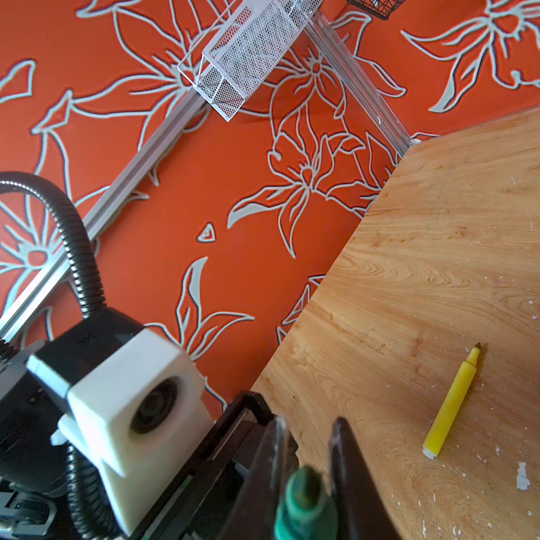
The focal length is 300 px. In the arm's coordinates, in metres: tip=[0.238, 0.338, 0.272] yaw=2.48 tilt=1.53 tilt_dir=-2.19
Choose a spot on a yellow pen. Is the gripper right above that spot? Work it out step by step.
Yellow pen: pixel (437, 435)
Going straight down, the gripper lands at: (305, 433)
Error right in the image ≈ -0.052 m, ignoring height (the point only appears right of the landing spot because of the viewpoint)
Error up in the image ≈ 0.123 m
Image right, in the arm's axes = (cos(yaw), sin(yaw)) = (cos(2.48), sin(2.48)) = (-0.789, 0.614)
Image up, in the arm's axes = (-sin(yaw), cos(yaw)) = (-0.614, -0.789)
Move = error right × image right + error up × image up = -0.052 × (-0.789, 0.614) + 0.123 × (-0.614, -0.789) = (-0.034, -0.129) m
Goal = tip + move = (0.238, 0.338) + (-0.034, -0.129) = (0.204, 0.209) m
Length of the move = √((-0.034)² + (-0.129)²) = 0.133 m
Lined up (within 0.02 m)? 0.133 ≥ 0.02, so no
